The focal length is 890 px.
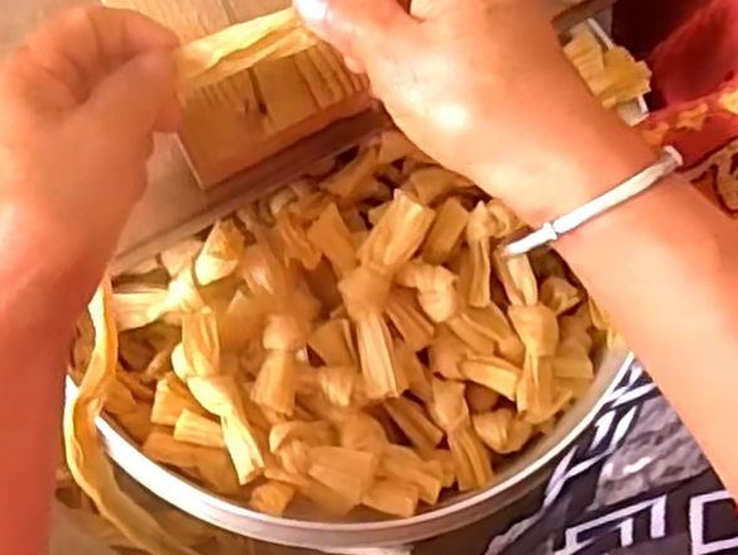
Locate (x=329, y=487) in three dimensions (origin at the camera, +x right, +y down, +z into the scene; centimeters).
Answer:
(-1.8, 9.3, 39.4)

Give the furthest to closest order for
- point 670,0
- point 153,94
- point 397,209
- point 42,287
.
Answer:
point 670,0, point 397,209, point 153,94, point 42,287

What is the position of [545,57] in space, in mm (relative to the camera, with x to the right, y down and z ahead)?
(59, -74, 311)

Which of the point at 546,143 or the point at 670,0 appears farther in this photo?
the point at 670,0

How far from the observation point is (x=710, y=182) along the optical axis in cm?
35.3

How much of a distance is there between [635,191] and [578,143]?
2.4 cm

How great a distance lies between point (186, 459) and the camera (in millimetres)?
403

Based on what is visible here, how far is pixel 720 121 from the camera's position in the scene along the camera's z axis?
347mm

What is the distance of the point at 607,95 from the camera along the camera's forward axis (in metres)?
0.418

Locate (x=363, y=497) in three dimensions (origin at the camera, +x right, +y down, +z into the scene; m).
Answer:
(-0.003, 0.097, 0.393)

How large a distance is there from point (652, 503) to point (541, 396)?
0.240 ft

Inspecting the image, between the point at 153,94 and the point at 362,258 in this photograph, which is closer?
the point at 153,94

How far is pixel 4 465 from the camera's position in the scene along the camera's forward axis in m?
0.277

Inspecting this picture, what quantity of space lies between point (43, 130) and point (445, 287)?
0.630 ft

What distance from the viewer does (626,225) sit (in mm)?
296

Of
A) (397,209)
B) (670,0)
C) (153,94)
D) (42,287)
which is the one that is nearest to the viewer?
(42,287)

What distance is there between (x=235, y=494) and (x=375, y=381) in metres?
0.085

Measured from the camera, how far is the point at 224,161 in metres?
0.386

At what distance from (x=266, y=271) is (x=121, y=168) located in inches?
4.62

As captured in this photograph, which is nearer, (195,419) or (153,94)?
(153,94)

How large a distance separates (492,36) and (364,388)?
0.556ft

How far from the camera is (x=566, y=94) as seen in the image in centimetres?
31.0

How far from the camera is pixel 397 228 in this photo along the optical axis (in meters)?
0.399
